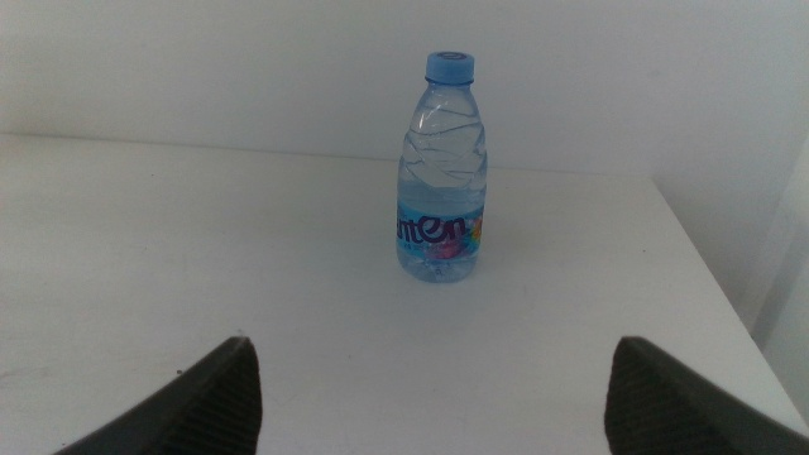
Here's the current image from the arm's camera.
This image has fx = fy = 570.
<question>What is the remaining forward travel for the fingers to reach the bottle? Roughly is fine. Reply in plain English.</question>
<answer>About 28 centimeters.</answer>
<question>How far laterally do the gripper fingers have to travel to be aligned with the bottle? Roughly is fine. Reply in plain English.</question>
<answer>It comes to 2 centimeters right.</answer>
